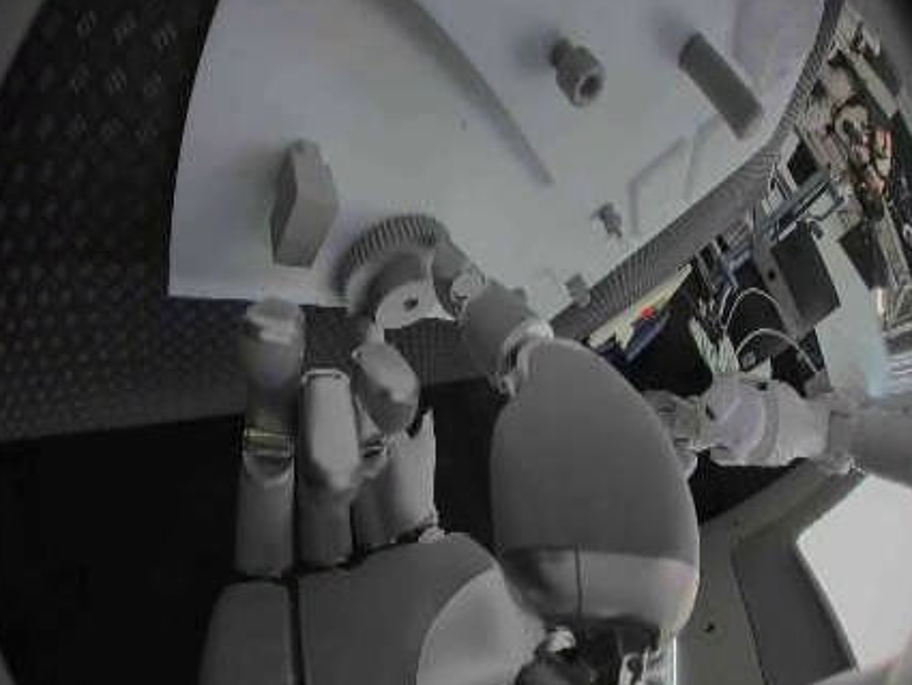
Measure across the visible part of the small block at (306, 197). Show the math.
True size: about 2.9 cm
Edges: (296, 266), (314, 145)
Apparent size = sqrt((314 - 296)^2 + (266 - 145)^2) = 122 px
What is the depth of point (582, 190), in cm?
15.0
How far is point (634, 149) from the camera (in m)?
0.13
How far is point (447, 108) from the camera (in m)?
0.08
